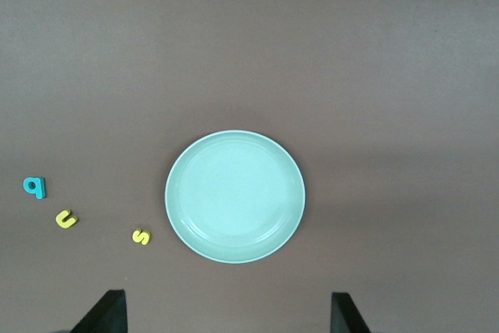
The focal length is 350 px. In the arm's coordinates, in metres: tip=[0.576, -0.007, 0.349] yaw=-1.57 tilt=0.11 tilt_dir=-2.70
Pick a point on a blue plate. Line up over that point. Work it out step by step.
Blue plate: at (236, 187)
Going straight down, the gripper lands at: (233, 163)
Gap right in the image ≈ 0.003 m
Gap up in the image ≈ -0.036 m
Image right, in the arm's axes = (cos(yaw), sin(yaw)) = (cos(-1.57), sin(-1.57)) = (0.001, -1.000)
Image up, in the arm's axes = (-sin(yaw), cos(yaw)) = (1.000, 0.001)
Move = gap right · image right + gap up · image up = 0.003 · (0.001, -1.000) + (-0.036) · (1.000, 0.001) = (-0.036, -0.003) m
New position = tip + move = (0.576, -0.007) + (-0.036, -0.003) = (0.540, -0.010) m
Length of the move = √((-0.036)² + (-0.003)²) = 0.036 m
Lined up already (within 0.02 m)? 0.036 ≥ 0.02, so no
